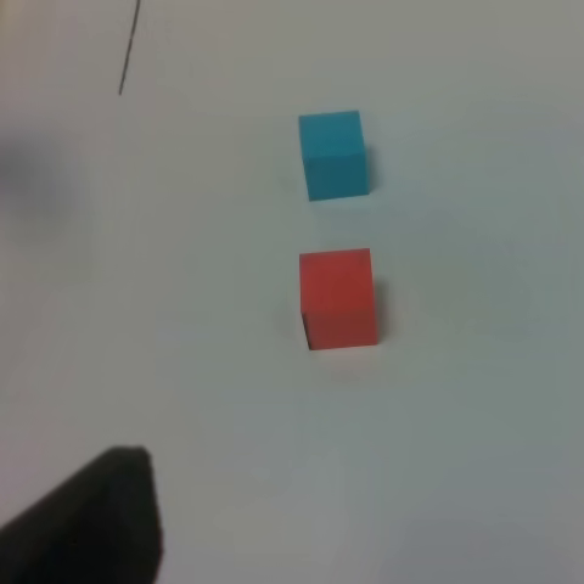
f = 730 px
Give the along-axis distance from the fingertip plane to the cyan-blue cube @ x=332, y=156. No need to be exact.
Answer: 36 cm
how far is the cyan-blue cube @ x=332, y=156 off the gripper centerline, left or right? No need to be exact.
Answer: Left 4 cm
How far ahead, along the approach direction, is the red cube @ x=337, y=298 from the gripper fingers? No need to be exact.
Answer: 26 cm
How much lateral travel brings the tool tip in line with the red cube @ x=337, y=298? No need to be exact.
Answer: Left 3 cm
